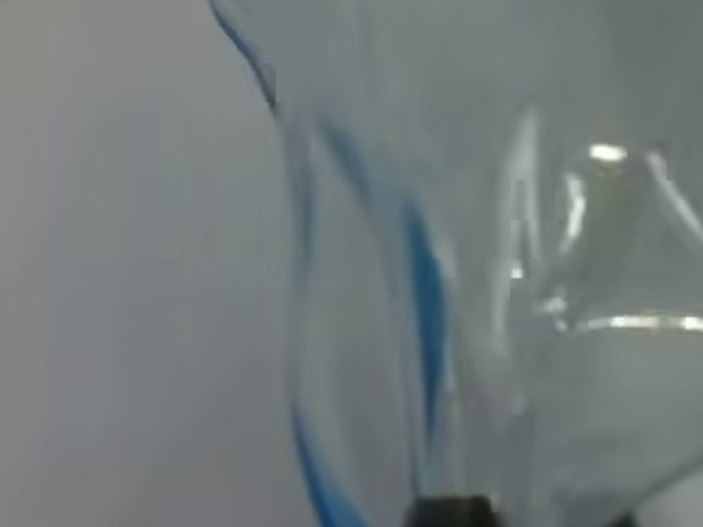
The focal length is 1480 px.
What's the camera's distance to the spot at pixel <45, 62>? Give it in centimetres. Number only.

60.4

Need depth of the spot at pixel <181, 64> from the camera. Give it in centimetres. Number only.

61.1

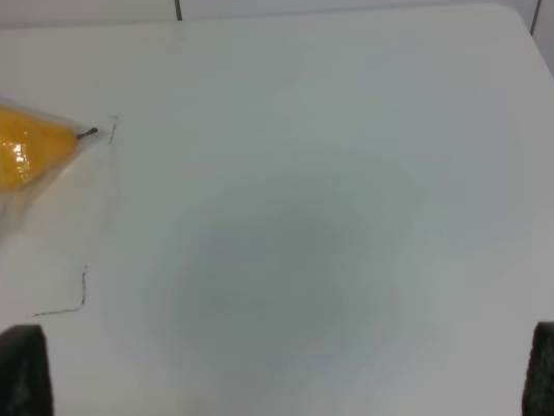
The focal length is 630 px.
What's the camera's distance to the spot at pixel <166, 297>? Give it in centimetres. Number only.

44.0

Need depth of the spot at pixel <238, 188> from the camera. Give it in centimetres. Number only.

50.8

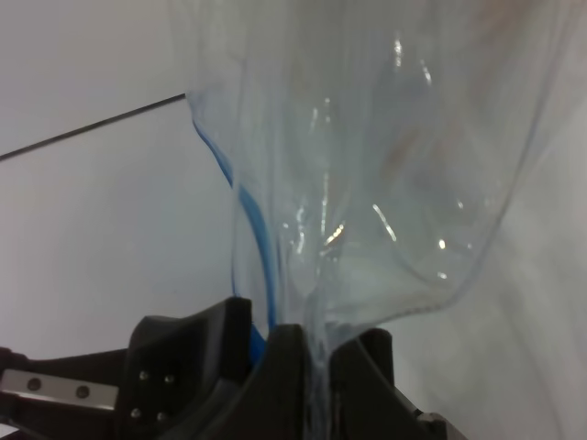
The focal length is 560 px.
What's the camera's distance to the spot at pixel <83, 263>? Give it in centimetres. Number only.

55.2

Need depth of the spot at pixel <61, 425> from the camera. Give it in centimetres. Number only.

8.5

